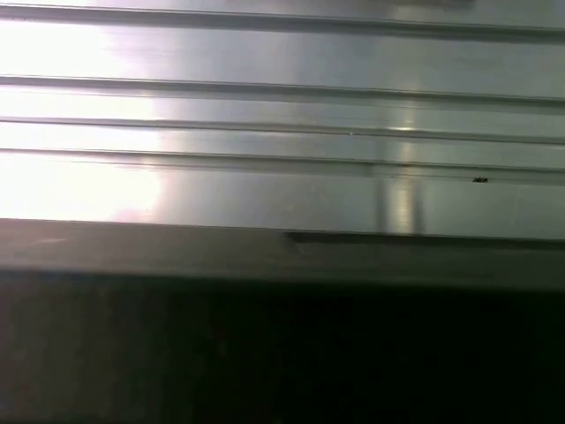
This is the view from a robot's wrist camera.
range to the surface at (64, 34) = 19 cm
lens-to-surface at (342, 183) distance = 20 cm
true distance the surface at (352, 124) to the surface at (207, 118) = 8 cm
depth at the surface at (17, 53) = 19 cm
